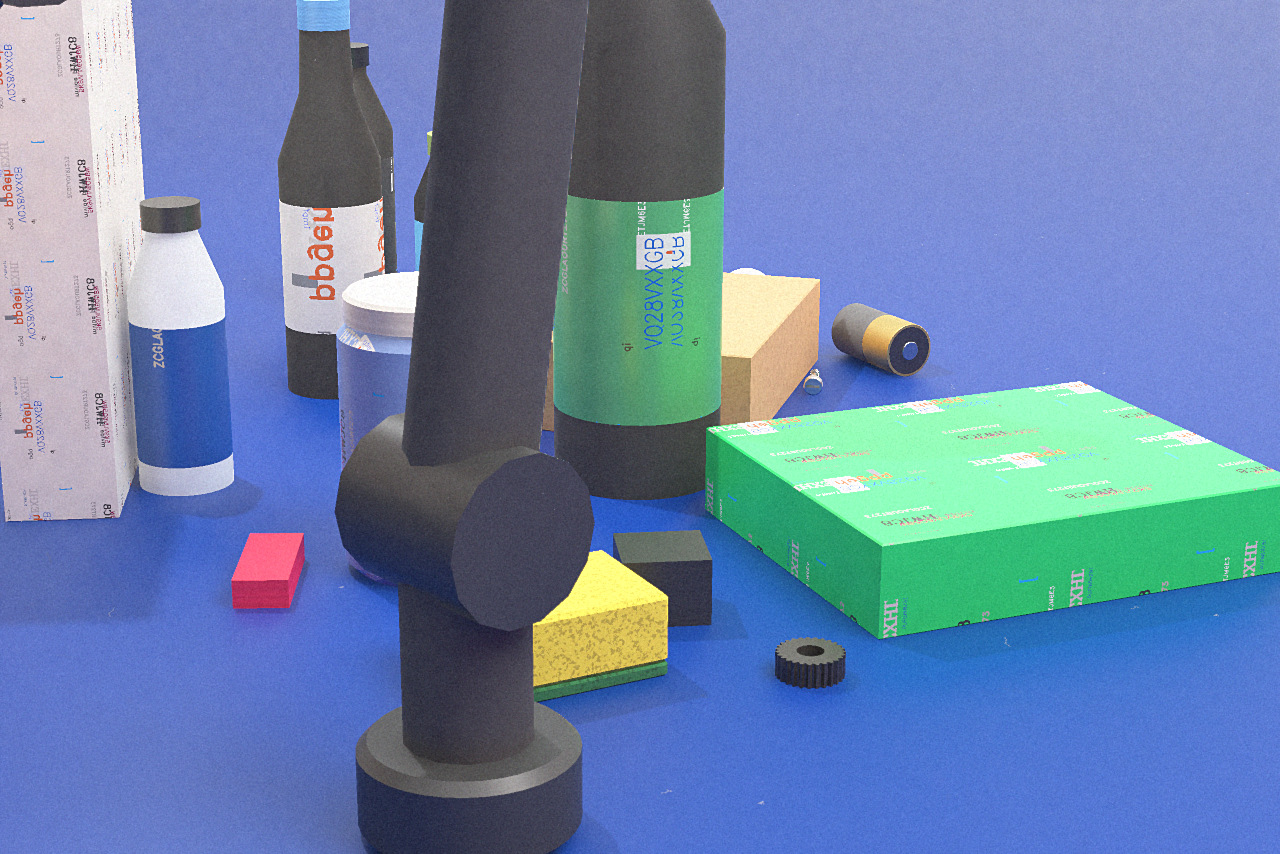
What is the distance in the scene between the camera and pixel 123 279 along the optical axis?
1.12 m

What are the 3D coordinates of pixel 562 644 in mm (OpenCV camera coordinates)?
(-31, 87, 869)

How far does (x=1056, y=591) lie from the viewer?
964 millimetres

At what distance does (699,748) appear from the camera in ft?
2.73

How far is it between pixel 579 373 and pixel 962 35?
1.96 m

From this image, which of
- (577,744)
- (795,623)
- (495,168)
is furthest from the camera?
(795,623)

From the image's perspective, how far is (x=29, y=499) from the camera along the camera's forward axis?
1071 millimetres

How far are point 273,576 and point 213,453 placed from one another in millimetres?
165

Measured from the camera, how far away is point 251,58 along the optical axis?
2694mm

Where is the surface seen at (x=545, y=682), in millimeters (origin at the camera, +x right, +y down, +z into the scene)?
(-38, 103, 870)

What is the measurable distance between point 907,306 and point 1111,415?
0.41 m

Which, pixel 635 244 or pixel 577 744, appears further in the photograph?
pixel 635 244

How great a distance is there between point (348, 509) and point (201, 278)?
15.27 inches

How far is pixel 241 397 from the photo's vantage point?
4.208ft

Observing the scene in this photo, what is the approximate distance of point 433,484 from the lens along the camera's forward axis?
0.71 metres

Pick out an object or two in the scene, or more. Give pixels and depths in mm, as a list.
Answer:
- gear (810, 662): 885 mm

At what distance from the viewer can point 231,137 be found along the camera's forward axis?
214.4cm

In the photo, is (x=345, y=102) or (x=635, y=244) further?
(x=345, y=102)
